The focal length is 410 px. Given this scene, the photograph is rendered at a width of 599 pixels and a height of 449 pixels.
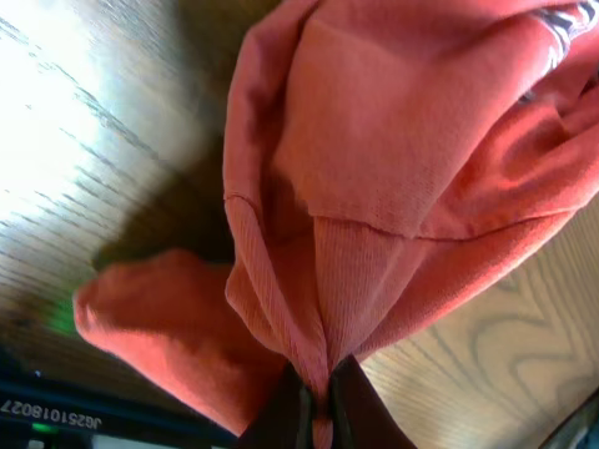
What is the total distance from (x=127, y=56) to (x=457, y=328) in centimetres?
28.6

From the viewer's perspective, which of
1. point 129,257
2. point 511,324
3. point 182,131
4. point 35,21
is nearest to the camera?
point 35,21

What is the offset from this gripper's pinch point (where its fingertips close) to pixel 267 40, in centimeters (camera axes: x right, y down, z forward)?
(-1.5, -10.0, 5.1)

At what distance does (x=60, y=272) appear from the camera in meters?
0.182

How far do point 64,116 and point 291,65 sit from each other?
84mm

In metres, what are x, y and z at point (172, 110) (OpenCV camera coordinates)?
(-0.049, -0.045, 0.161)

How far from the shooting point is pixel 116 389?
0.228 metres

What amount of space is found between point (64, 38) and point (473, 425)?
0.485 metres

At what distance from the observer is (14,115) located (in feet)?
0.477

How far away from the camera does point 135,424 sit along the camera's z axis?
0.222 meters

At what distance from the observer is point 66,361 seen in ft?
0.683

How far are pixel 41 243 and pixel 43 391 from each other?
7.9 centimetres

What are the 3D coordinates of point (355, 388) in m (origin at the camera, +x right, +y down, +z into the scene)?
(0.010, 0.029, 0.070)

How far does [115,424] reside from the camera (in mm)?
214

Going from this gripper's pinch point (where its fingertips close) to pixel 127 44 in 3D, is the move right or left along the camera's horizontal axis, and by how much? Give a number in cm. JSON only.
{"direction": "left", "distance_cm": 6.4}

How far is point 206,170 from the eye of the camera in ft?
0.585

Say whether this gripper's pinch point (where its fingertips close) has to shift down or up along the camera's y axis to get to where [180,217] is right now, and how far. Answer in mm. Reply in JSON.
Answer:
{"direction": "up", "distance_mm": 37}

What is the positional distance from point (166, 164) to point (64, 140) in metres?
0.037

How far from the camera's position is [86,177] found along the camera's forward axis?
0.164 meters

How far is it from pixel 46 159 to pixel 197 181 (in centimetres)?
5.6

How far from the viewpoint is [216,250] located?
0.660ft

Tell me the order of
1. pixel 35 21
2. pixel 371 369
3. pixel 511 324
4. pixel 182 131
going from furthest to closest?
pixel 511 324, pixel 371 369, pixel 182 131, pixel 35 21

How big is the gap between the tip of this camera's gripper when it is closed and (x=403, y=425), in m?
0.330

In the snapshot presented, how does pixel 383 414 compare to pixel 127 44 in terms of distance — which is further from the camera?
pixel 127 44

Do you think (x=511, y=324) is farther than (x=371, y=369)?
Yes

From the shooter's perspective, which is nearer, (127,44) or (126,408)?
(127,44)

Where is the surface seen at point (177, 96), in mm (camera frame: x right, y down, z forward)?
(-47, -49, 158)
